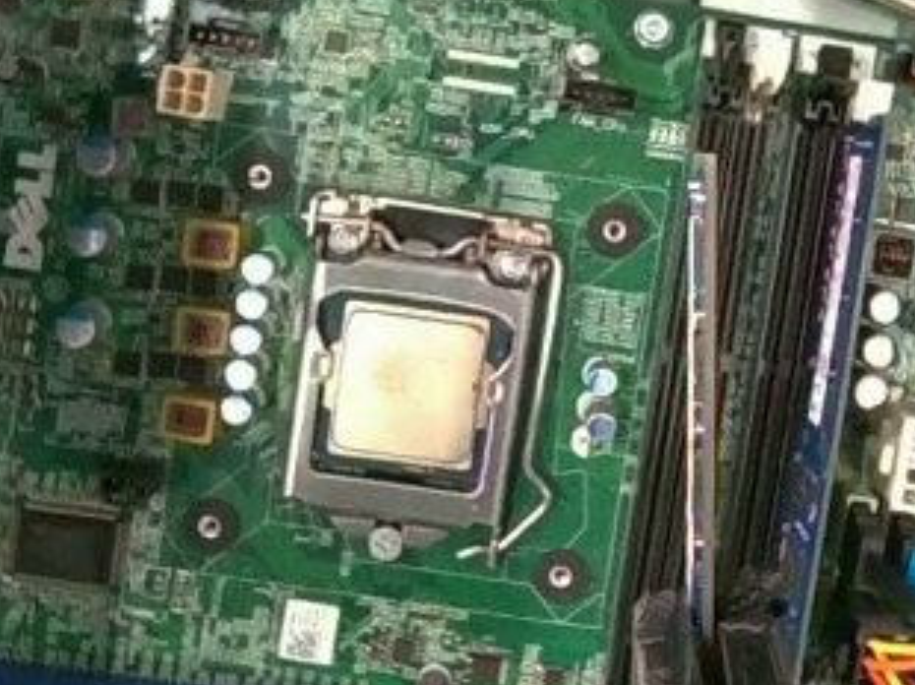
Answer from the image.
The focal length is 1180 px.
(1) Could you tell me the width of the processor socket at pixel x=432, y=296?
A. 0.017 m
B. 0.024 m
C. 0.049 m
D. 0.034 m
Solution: C
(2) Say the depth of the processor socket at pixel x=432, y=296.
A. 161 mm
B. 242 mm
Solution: B
